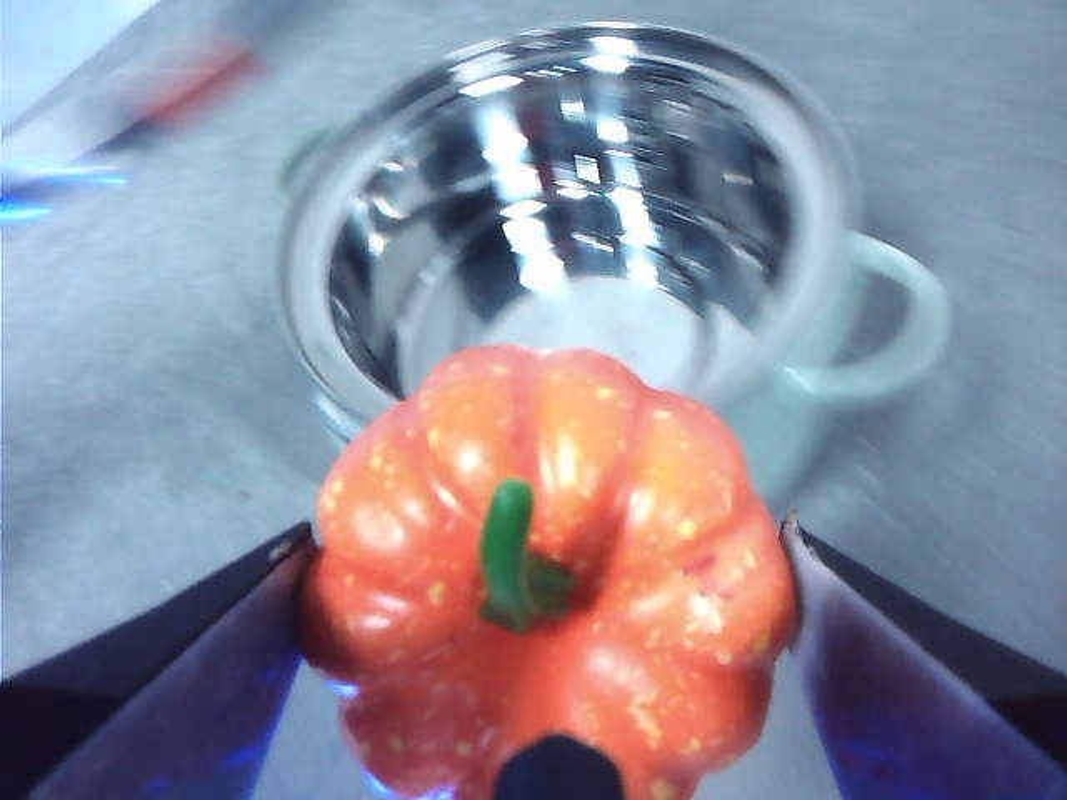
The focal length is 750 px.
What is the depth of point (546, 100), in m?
0.387
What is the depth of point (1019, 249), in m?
0.424
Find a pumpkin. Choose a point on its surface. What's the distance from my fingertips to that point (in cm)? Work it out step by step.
Where the fingertips would meet: at (546, 542), depth: about 13.4 cm
Pumpkin: at (551, 569), depth: about 9.9 cm
Forward = object depth - fingertip depth = 9.9 - 13.4 = -3.5 cm
Right of the fingertips: about 0.1 cm
Down from the fingertips: about -0.3 cm
Straight-line distance = sqrt(forward^2 + right^2 + down^2) = sqrt((-3.5)^2 + 0.1^2 + (-0.3)^2) = 3.5 cm
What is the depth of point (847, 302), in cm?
28.3
